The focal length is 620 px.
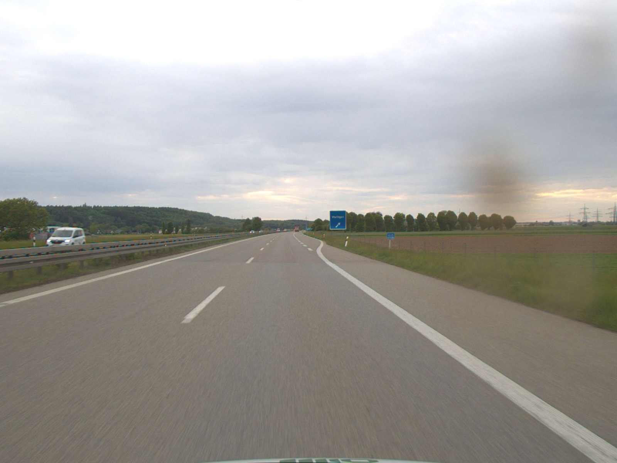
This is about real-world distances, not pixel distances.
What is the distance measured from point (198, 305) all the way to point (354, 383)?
264 inches

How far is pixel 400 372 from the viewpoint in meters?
6.75

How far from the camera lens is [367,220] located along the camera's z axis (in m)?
39.9

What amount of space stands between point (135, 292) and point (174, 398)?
9.67 m

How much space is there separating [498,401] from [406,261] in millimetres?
22577

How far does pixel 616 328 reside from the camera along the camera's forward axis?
10.1 meters

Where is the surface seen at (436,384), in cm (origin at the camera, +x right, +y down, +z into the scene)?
(128, 146, 629)

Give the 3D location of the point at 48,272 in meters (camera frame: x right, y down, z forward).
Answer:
(-8.12, 1.21, 19.25)

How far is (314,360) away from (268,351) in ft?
2.69

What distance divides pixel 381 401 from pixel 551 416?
1413mm

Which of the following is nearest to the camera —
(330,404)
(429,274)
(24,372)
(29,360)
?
(330,404)

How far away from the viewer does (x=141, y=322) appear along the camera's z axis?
1005 cm

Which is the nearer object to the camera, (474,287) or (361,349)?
(361,349)

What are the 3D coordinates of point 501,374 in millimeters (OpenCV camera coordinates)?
(2090, 1470, 6789)

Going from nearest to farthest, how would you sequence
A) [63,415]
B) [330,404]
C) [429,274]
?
[63,415]
[330,404]
[429,274]

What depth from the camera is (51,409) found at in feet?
17.2

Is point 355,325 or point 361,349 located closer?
point 361,349

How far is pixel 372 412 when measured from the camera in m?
5.29

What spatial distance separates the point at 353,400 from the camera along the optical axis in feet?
18.5

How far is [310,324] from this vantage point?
10045 millimetres

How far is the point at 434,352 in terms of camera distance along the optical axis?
25.8ft

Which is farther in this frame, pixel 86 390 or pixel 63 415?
pixel 86 390

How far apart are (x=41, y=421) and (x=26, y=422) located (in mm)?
104
